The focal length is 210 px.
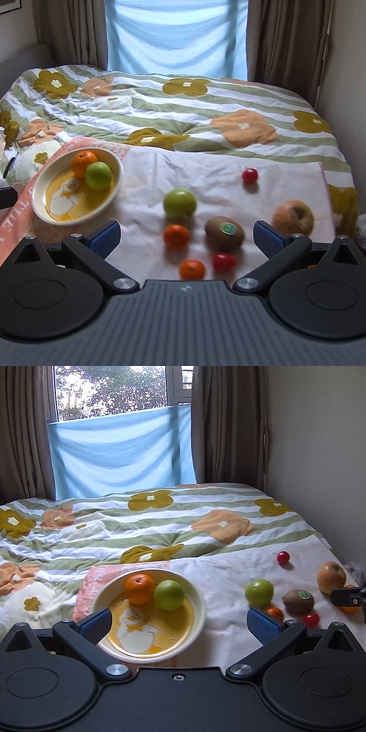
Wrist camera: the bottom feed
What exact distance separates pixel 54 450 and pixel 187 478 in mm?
1116

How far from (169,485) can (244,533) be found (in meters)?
0.940

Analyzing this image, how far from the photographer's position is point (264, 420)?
125.5 cm

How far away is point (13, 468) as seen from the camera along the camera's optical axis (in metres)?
1.057

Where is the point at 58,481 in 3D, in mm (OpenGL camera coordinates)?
(-995, 552, -1408)

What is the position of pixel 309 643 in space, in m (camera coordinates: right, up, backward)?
(0.064, -0.046, -0.083)

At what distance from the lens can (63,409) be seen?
44.51 inches

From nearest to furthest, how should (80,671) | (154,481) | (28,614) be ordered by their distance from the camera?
1. (80,671)
2. (28,614)
3. (154,481)

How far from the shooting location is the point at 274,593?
1.174 feet

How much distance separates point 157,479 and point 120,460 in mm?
339

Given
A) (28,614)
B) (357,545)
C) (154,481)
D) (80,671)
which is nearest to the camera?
(80,671)

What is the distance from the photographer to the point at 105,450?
1383 mm

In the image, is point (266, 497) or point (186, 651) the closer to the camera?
point (186, 651)

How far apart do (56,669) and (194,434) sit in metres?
1.556

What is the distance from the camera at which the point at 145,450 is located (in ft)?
4.787

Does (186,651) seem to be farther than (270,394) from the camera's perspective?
No

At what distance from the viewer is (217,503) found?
115.0cm

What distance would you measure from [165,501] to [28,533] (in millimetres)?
806

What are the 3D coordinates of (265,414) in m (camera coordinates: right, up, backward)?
(0.611, 1.002, -1.234)

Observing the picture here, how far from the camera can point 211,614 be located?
0.356 meters

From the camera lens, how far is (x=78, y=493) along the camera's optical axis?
1.504m

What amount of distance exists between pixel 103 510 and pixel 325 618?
1111 millimetres

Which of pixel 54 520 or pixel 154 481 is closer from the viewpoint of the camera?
pixel 54 520
